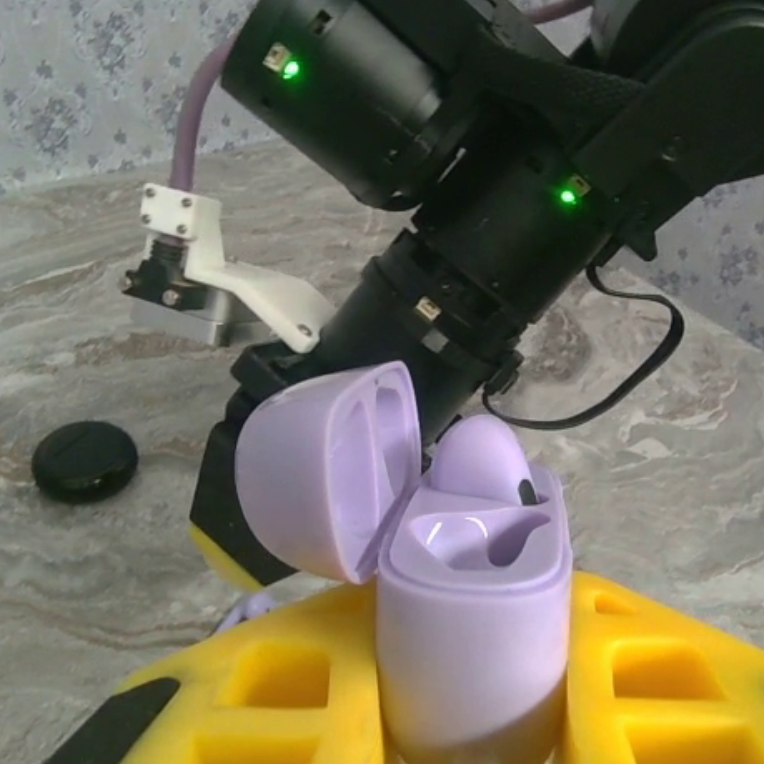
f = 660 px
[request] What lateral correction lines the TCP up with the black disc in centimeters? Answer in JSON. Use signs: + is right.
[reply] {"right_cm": -20.0}
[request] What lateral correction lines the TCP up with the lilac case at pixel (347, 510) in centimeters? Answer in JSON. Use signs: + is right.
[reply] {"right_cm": -1.5}
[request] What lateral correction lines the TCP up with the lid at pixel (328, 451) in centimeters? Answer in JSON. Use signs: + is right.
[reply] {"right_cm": -1.6}
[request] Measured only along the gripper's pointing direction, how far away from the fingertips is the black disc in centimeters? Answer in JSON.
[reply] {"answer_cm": 20.9}
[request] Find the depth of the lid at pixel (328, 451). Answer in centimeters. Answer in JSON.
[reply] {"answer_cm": 7.1}
